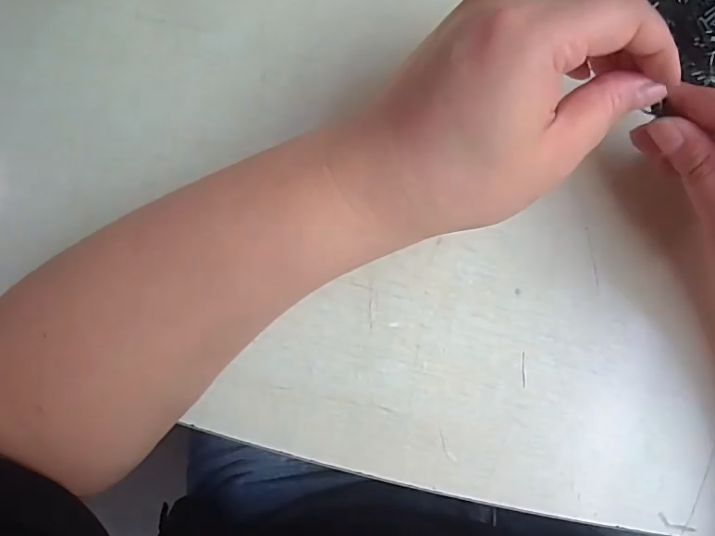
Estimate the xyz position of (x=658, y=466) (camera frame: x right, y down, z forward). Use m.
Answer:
(0.139, 0.093, 0.228)

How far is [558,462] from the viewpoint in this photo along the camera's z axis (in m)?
0.23

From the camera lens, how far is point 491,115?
0.506ft

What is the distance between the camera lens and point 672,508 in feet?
0.74

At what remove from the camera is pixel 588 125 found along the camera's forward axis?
0.17 meters

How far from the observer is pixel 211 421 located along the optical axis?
244mm

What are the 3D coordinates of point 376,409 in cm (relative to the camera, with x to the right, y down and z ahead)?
(0.7, 6.0, 23.8)

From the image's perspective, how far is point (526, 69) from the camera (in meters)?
0.15

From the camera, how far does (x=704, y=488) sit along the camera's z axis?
22.5 centimetres

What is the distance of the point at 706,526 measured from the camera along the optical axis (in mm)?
223

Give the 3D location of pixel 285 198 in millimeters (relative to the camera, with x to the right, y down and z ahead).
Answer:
(-24, -22, 181)

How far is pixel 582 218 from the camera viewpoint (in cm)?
23.7
